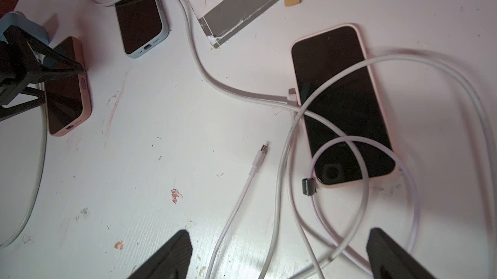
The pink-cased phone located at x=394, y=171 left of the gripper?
no
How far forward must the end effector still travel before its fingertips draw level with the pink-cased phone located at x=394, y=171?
roughly 7.9cm
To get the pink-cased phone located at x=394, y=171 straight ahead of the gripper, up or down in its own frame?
down
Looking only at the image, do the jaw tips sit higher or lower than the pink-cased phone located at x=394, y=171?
lower
